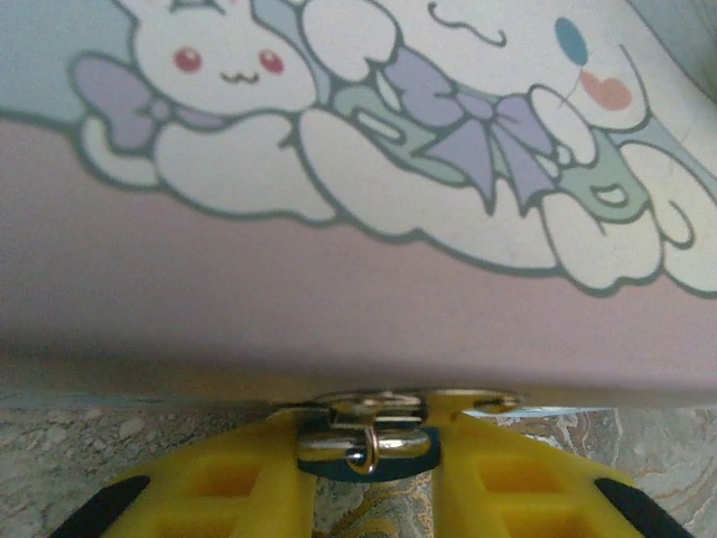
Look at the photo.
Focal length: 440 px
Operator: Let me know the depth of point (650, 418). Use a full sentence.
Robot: The camera sees point (650, 418) at a depth of 0.144m.
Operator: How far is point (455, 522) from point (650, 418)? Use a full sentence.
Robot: Taking depth into account, point (455, 522) and point (650, 418) are 0.116m apart.
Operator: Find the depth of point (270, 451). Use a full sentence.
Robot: Point (270, 451) sits 0.071m from the camera.
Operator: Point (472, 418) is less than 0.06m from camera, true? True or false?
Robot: False
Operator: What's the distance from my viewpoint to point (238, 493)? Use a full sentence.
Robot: In camera coordinates, point (238, 493) has a depth of 0.071m.
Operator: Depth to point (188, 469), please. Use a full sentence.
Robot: Relative to the camera, point (188, 469) sits at a depth of 0.066m.
